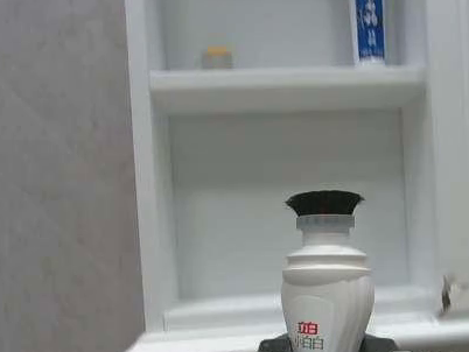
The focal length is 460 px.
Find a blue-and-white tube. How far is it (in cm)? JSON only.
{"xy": [364, 36], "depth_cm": 47.1}
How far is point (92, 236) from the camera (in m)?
0.51
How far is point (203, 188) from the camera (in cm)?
50.7
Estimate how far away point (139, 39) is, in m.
0.41
